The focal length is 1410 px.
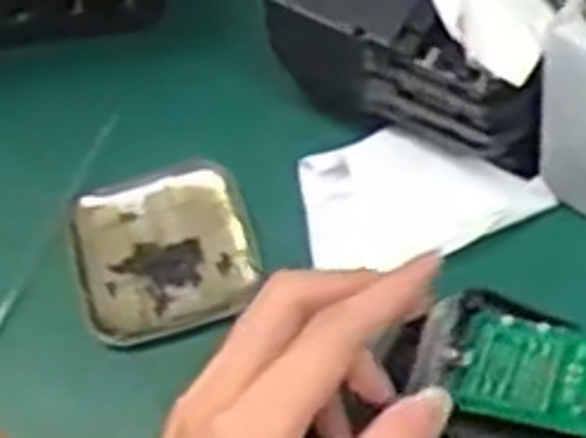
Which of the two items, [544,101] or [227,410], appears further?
[544,101]

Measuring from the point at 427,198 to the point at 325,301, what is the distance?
0.114m

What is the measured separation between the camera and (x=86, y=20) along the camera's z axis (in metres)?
0.611

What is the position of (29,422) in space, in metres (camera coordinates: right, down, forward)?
(-0.097, 0.075, 0.533)

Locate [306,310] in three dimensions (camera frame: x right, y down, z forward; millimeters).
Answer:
(4, 30, 458)

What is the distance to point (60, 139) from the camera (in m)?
0.578

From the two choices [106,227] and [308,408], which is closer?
[308,408]

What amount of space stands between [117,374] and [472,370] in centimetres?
13.5

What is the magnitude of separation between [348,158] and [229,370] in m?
0.147

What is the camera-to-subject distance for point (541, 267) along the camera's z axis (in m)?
0.532

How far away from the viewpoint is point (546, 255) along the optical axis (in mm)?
536

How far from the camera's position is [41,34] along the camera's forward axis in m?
0.622

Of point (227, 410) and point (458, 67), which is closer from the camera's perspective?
point (227, 410)

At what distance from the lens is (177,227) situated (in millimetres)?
568

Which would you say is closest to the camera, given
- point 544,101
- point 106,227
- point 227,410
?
point 227,410

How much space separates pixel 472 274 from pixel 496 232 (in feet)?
0.076

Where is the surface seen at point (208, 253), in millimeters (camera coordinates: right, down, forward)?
(-33, 14, 565)

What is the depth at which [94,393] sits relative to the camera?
21.17 inches

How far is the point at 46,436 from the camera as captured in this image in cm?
53.3

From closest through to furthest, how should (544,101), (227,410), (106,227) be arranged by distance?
(227,410) → (544,101) → (106,227)

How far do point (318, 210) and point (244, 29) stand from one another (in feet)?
0.295

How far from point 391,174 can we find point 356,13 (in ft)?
0.242

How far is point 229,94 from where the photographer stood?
577 mm
